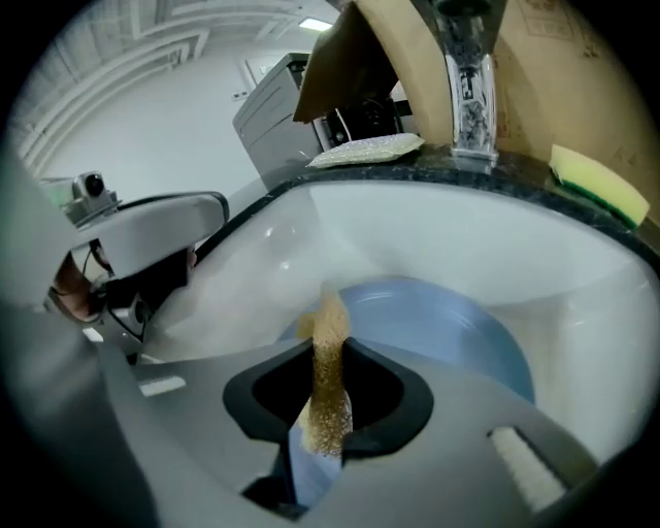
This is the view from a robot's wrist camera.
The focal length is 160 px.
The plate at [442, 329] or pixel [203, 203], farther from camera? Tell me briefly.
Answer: The plate at [442, 329] is farther.
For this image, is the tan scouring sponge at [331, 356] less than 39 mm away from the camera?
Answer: no
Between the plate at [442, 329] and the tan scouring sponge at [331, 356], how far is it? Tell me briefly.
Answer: Around 143 mm, point to point.
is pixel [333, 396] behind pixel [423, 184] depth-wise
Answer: no
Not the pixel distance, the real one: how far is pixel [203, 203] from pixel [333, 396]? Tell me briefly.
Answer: Close to 143 mm.
